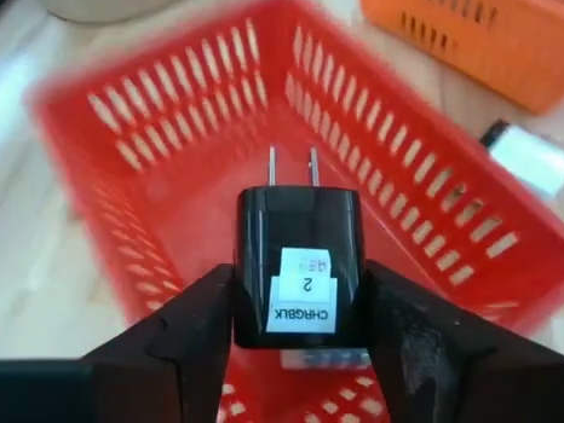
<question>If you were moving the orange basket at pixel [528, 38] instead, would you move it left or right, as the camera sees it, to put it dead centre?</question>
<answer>Left.</answer>
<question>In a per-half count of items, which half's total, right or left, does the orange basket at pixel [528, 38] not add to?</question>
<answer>Left.</answer>
